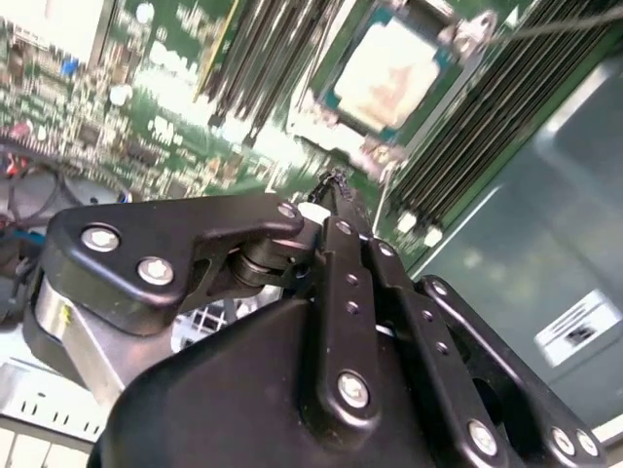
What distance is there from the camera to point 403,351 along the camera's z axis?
0.296 ft

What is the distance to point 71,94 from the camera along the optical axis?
0.21 meters

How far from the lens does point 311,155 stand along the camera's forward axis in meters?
0.23

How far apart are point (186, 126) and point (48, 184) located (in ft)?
0.33

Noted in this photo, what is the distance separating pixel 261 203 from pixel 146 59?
14.2 centimetres

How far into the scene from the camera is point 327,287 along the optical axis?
8.8 cm

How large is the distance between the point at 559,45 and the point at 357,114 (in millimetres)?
106

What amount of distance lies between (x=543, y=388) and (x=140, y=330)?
0.323 feet

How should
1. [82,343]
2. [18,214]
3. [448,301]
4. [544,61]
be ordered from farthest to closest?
[18,214] → [544,61] → [448,301] → [82,343]

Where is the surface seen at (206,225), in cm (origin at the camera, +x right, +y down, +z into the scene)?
(-2.5, -0.1, 9.3)

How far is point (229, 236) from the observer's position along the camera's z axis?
0.10 meters

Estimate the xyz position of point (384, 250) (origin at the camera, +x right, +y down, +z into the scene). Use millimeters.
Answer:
(26, 7, 134)

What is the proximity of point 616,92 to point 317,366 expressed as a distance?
213 mm

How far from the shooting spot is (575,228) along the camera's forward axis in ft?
0.56

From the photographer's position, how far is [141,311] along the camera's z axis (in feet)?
0.22

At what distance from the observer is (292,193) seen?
24.4 cm

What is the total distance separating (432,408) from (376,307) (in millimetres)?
39

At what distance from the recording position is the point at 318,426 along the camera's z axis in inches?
2.38

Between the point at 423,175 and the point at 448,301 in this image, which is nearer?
the point at 448,301

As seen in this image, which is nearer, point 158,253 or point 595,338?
point 158,253

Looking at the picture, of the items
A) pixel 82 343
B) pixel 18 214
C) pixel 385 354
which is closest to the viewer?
pixel 82 343

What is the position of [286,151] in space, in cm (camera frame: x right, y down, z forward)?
(-1.4, -4.7, 22.9)
